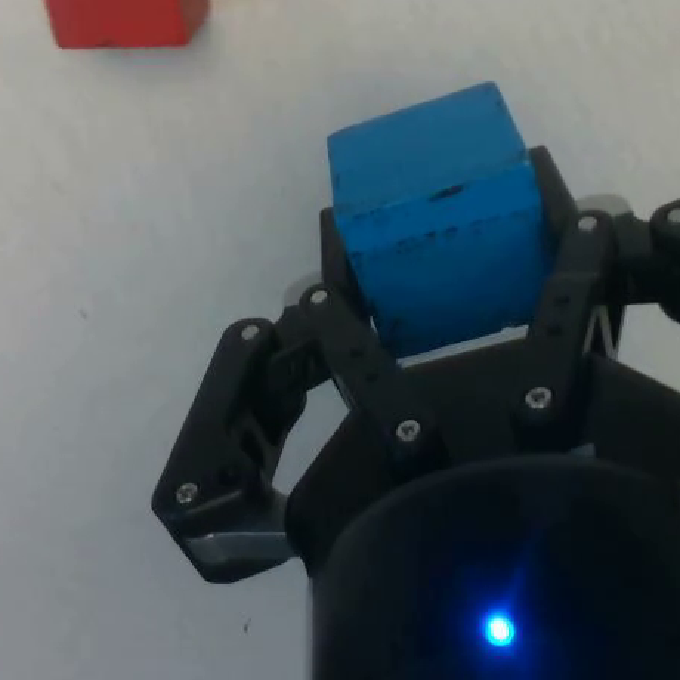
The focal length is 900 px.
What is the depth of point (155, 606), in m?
0.579
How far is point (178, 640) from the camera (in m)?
0.598
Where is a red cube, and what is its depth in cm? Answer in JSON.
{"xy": [124, 6], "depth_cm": 31.2}
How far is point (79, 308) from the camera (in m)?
0.450
